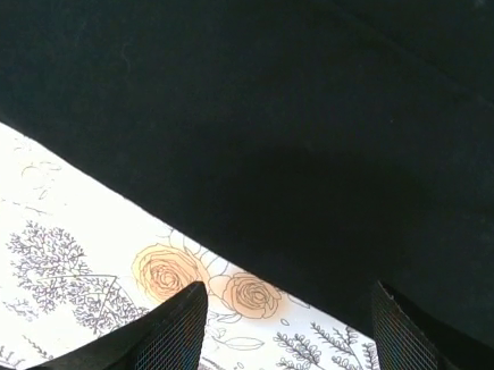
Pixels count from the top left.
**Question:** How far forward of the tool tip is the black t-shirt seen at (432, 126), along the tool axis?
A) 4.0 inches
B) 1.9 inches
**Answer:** B

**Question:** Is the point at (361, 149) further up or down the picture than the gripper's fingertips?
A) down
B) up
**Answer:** B

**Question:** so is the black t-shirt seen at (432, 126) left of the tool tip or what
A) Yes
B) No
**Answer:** B

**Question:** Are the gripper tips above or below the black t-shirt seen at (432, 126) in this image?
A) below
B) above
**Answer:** A

